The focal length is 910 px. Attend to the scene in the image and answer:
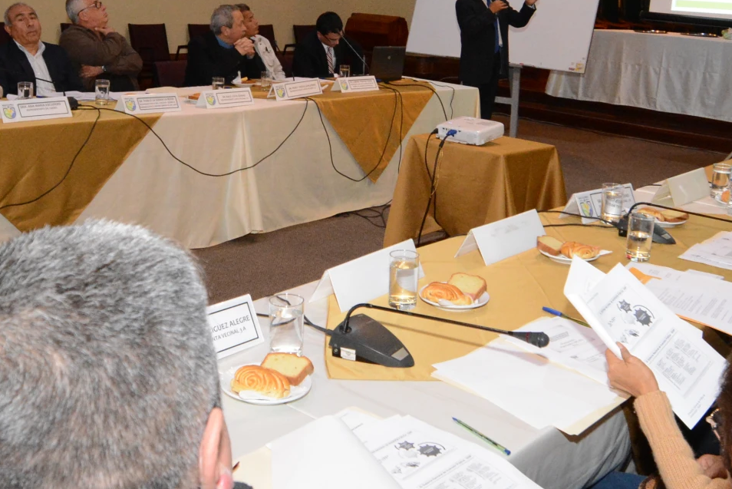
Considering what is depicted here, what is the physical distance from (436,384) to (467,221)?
240 cm

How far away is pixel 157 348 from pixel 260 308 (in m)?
1.21

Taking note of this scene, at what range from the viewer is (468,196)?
3.97m

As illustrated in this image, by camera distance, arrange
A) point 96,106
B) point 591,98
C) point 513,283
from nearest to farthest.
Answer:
point 513,283 < point 96,106 < point 591,98

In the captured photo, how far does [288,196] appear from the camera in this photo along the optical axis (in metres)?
4.62

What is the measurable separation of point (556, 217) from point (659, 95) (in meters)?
5.48

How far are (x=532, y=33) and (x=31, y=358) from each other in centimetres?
646

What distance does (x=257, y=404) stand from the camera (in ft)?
4.98

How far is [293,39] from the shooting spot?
804cm

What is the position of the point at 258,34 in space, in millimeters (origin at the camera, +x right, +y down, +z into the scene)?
(-870, -1713, 7262)

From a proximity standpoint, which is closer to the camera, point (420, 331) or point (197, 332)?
point (197, 332)

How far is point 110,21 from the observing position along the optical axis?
6.65 metres

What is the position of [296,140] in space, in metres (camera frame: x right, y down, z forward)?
(-0.35, -0.53, 4.54)

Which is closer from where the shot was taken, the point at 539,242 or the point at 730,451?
the point at 730,451

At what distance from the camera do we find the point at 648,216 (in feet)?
8.11

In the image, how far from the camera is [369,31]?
323 inches

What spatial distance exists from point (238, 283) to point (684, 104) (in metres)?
5.11

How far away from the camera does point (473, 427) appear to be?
4.88 feet

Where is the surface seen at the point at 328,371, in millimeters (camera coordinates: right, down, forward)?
(-68, 221, 1659)

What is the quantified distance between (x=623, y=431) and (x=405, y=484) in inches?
30.1

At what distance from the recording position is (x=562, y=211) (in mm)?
2823

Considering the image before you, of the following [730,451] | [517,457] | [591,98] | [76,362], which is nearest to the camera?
[76,362]

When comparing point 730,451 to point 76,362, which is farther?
point 730,451
